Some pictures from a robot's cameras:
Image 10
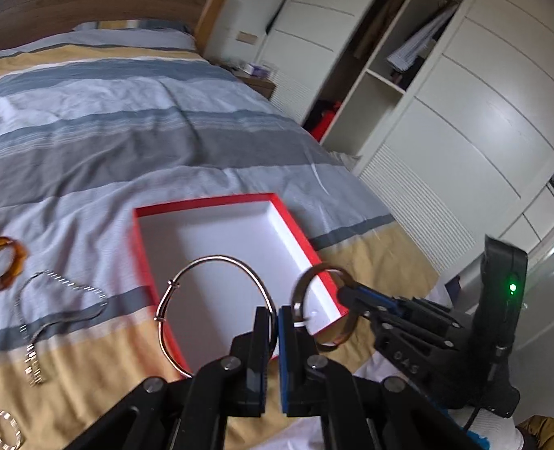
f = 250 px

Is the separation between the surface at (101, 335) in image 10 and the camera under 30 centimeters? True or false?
True
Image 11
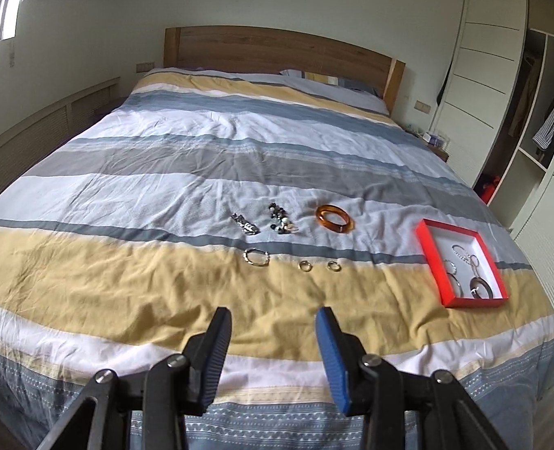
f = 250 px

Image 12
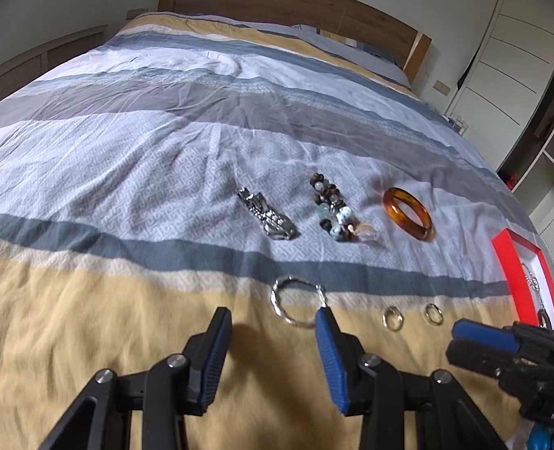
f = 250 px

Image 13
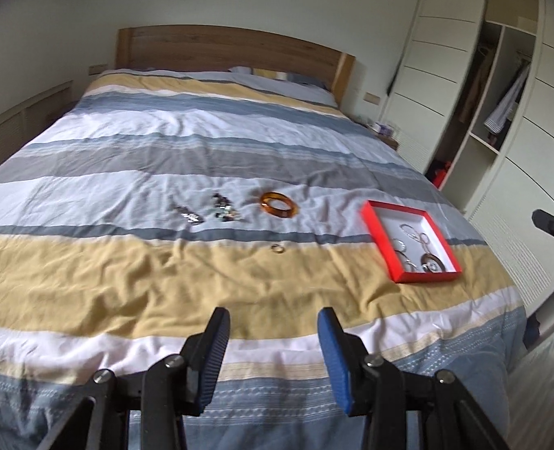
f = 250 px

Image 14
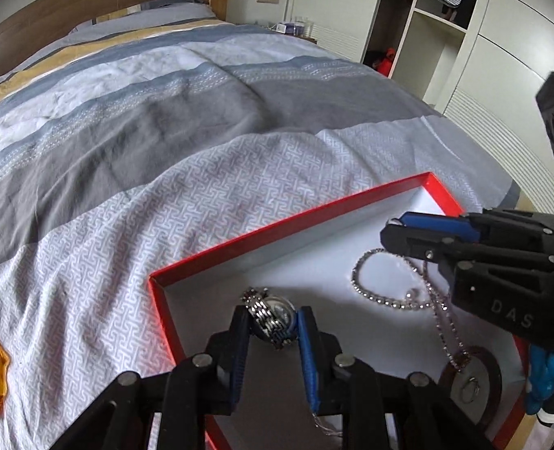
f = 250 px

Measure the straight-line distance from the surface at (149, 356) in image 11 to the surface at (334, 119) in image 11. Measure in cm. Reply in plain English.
The surface at (334, 119) in image 11 lies at a distance from the surface at (149, 356) in image 11 of about 122.6 centimeters.
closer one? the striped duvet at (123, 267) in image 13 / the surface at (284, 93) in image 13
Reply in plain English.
Measured from the camera, the closer of the striped duvet at (123, 267) in image 13 and the surface at (284, 93) in image 13 is the striped duvet at (123, 267) in image 13.
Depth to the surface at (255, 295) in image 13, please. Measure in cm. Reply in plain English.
The camera's distance to the surface at (255, 295) in image 13 comes out to 32.0 centimeters.
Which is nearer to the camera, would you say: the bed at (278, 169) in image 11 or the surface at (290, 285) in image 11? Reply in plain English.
Of the bed at (278, 169) in image 11 and the surface at (290, 285) in image 11, the shallower in depth is the surface at (290, 285) in image 11.
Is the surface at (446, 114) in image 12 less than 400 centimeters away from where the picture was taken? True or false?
True
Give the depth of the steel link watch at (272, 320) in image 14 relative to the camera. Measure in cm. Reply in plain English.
Relative to the camera, the steel link watch at (272, 320) in image 14 sits at a depth of 11.8 centimeters.
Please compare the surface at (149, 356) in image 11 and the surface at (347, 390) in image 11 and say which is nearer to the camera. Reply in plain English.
Comparing the surface at (149, 356) in image 11 with the surface at (347, 390) in image 11, the nearer to the camera is the surface at (347, 390) in image 11.
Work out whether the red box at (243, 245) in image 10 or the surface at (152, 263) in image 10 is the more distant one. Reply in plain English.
Checking the red box at (243, 245) in image 10 against the surface at (152, 263) in image 10, the farther from the camera turns out to be the red box at (243, 245) in image 10.
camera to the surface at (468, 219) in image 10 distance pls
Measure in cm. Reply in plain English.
The estimated depth of the surface at (468, 219) in image 10 from the camera is 89.3 centimeters.
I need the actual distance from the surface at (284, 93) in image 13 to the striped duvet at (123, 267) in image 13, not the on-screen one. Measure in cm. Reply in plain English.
The vector from the surface at (284, 93) in image 13 to the striped duvet at (123, 267) in image 13 has a length of 158.3 centimeters.
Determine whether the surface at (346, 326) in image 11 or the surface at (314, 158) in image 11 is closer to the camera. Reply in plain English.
Of the surface at (346, 326) in image 11 and the surface at (314, 158) in image 11, the camera is closer to the surface at (346, 326) in image 11.
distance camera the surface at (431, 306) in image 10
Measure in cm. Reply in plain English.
From where the picture was taken, the surface at (431, 306) in image 10 is about 18.6 centimeters away.
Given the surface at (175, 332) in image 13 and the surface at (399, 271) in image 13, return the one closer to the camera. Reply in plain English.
Comparing how far the surface at (175, 332) in image 13 and the surface at (399, 271) in image 13 are from the camera, the nearer is the surface at (175, 332) in image 13.
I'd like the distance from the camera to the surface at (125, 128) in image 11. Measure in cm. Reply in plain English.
The surface at (125, 128) in image 11 sits 74.0 centimeters from the camera.
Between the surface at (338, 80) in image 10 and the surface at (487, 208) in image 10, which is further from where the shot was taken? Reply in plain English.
Between the surface at (487, 208) in image 10 and the surface at (338, 80) in image 10, the object deeper in the scene is the surface at (338, 80) in image 10.
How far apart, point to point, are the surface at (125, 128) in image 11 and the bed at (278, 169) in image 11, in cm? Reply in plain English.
distance from the surface at (125, 128) in image 11 to the bed at (278, 169) in image 11 is roughly 60.5 centimeters
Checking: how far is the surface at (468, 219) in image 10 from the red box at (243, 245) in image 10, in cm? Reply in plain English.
From the surface at (468, 219) in image 10 to the red box at (243, 245) in image 10 it is 106.8 centimeters.
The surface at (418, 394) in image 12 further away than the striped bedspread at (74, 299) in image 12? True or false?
False
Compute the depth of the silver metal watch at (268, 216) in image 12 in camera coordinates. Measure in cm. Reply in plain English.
The range from the camera to the silver metal watch at (268, 216) in image 12 is 19.9 centimeters.
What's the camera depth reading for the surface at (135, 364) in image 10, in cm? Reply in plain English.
The estimated depth of the surface at (135, 364) in image 10 from the camera is 17.8 centimeters.
